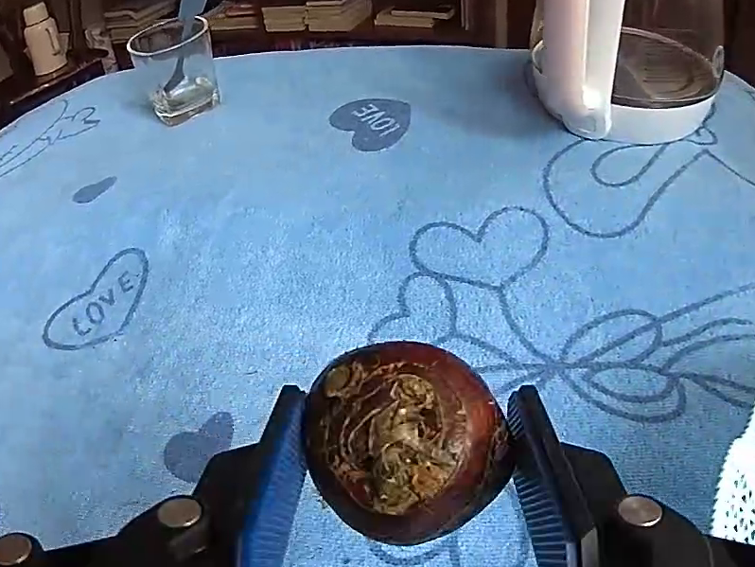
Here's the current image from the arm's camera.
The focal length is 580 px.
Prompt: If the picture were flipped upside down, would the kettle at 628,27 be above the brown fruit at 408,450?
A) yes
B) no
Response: B

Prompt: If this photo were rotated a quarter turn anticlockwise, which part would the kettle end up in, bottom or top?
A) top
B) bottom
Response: A

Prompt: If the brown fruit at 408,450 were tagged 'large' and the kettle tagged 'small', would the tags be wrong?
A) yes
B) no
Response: A

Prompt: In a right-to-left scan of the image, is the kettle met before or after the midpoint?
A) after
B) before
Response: B

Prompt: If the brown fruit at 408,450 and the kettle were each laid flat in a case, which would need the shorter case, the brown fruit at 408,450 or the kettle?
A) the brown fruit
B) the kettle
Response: A

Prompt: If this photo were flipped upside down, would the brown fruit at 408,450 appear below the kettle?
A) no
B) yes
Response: A

